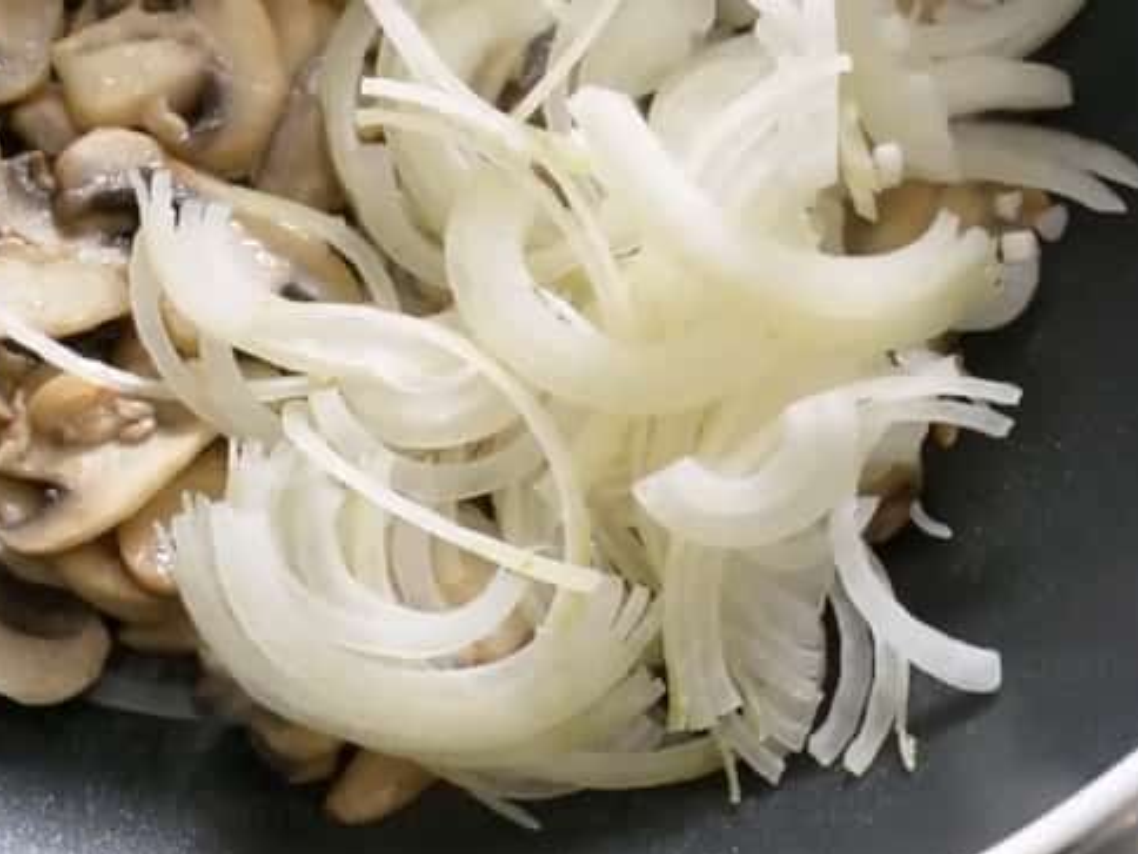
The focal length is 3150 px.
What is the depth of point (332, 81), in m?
0.502
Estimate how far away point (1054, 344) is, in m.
0.488
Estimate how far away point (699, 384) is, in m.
0.465
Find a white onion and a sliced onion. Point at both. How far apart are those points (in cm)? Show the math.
White onion: pixel (901, 622), depth ~ 46.1 cm
Sliced onion: pixel (751, 259), depth ~ 45.6 cm
Difference in the image plane ~ 5.7 cm
Depth difference = 46.1 - 45.6 = 0.5 cm
Total distance = sqrt(difference in the image plane**2 + depth difference**2) = sqrt(5.7**2 + 0.5**2) = 5.7 cm
